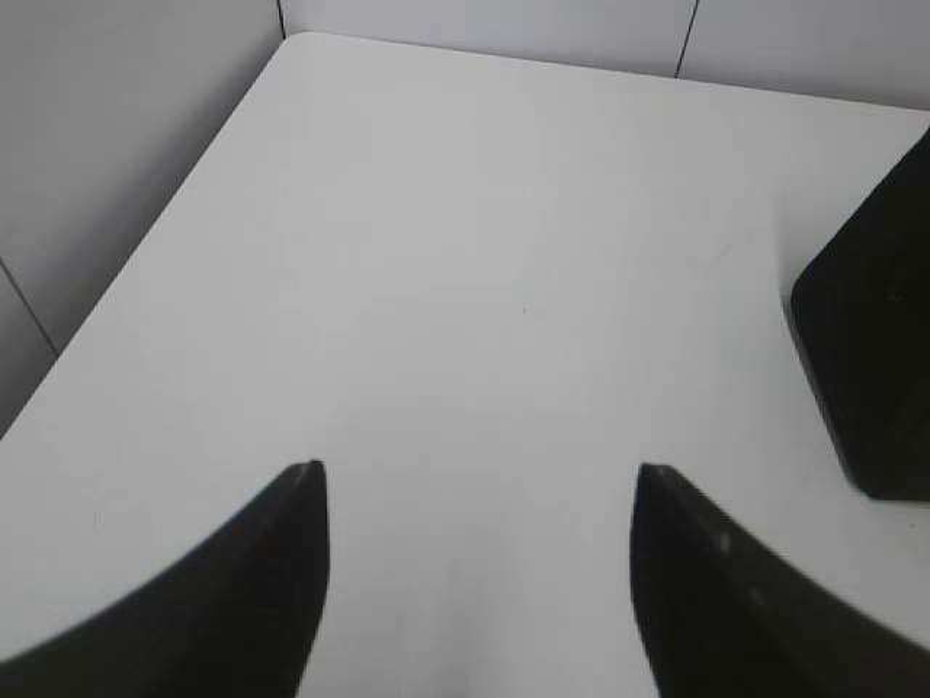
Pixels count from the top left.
claw tip to the bag located at [874, 349] distance	32.4 cm
